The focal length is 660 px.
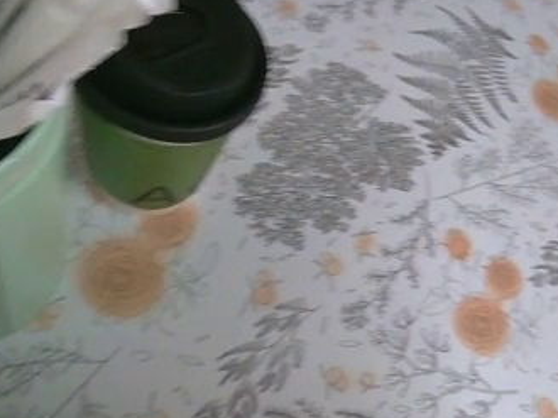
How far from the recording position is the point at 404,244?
1.371 feet

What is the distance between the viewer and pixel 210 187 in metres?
0.399

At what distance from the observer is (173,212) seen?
1.262 feet

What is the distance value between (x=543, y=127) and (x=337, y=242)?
0.214 meters

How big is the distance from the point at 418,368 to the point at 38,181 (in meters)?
0.245

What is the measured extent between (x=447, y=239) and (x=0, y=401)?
0.276 metres

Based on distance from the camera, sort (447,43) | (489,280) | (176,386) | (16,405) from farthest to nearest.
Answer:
(447,43)
(489,280)
(176,386)
(16,405)

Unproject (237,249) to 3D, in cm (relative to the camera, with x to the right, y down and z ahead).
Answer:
(-2.3, 2.4, 38.5)

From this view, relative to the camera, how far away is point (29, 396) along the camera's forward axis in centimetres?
32.1

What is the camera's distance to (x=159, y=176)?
32.5cm

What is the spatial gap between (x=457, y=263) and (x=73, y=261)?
0.768 feet

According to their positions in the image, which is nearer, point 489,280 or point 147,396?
point 147,396

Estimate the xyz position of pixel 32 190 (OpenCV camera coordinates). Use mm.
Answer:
(-83, -6, 232)

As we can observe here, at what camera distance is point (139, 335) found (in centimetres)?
34.8

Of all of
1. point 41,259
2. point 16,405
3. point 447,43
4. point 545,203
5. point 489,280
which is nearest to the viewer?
point 41,259

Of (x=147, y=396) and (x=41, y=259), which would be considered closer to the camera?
(x=41, y=259)

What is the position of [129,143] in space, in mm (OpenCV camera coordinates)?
(-64, -28, 293)

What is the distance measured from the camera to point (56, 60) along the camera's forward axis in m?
0.201

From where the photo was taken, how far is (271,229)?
1.303 ft

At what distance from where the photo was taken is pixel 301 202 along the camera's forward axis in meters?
0.412

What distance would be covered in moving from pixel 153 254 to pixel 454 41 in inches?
11.70

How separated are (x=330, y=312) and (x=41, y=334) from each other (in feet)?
0.509

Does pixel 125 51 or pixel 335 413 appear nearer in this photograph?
pixel 125 51
